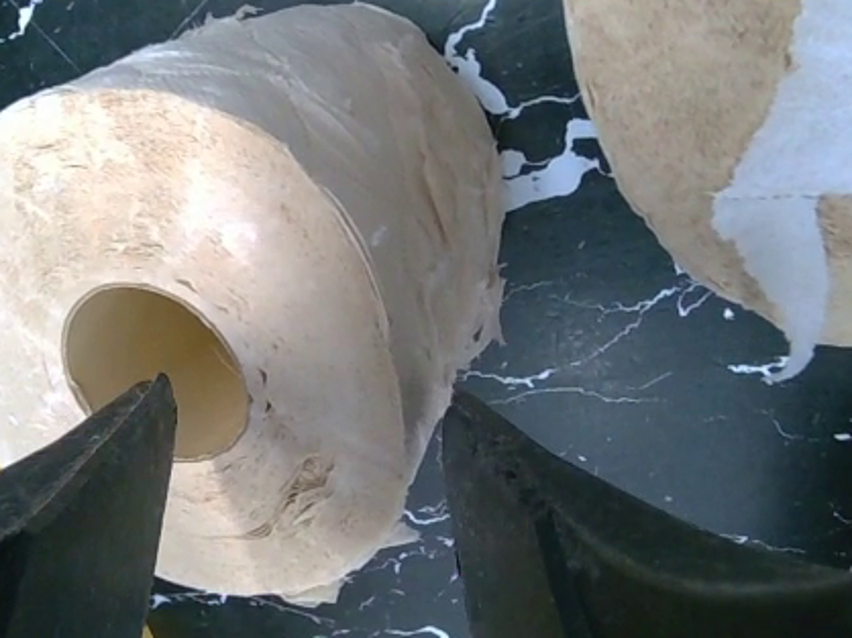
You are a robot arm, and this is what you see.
Query: After a vertical flip (top swapped with bottom), which half of the image would the loose-sheet roll seen at x=253, y=213 be in, left or right?
Result: Left.
Query: Suppose the arm on whichever side of the frame is closer handles the loose-sheet roll seen at x=253, y=213. Is that the left-side arm?
Result: Yes.
